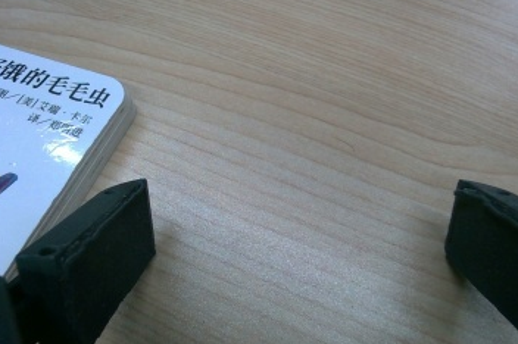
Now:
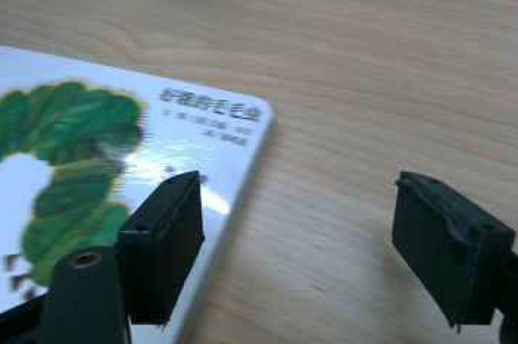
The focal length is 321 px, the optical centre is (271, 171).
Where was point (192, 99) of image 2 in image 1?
[22, 72]
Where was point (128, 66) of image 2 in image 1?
out of view
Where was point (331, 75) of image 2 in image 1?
[214, 58]
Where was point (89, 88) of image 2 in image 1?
out of view
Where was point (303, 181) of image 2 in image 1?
[157, 185]
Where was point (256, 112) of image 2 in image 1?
[102, 95]
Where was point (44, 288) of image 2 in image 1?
out of view
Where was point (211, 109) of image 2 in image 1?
[45, 87]
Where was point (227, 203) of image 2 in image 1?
[36, 213]
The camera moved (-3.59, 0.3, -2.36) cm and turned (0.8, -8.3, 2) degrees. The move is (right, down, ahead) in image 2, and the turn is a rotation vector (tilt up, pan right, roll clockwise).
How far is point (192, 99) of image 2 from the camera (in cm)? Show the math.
Match in image 1: (22, 72)
Lens distortion: small
Corrected for the turn = (22, 72) rotated by (-0.8, 8.3, -2) degrees = (87, 93)
Disparity in x = 87 - 192 = -105 px
Pixels from centre = 87 - 271 = -184 px
Depth = (focal length × move right - pixels from centre × move ahead) / disparity = (321 × (-3.59) - (-184) × (-2.36)) / (-105) = (-1152.39 - 434.24) / (-105) = -1586.63 / (-105) = 15.1 cm
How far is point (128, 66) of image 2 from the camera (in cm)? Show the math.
Match in image 1: out of view, so can't triangulate
Depth ≈ 18.6 cm
